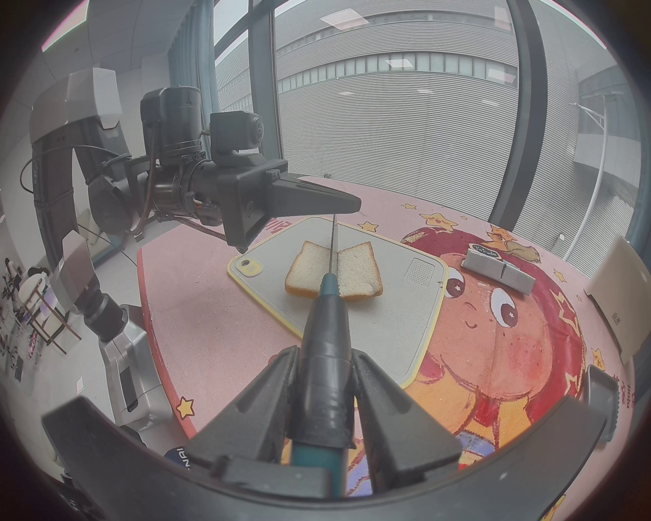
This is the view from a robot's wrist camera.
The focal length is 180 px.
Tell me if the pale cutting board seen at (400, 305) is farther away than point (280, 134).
no

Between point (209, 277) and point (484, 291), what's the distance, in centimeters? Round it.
37 cm

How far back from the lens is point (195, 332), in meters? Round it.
0.16 m

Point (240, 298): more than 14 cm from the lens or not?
yes

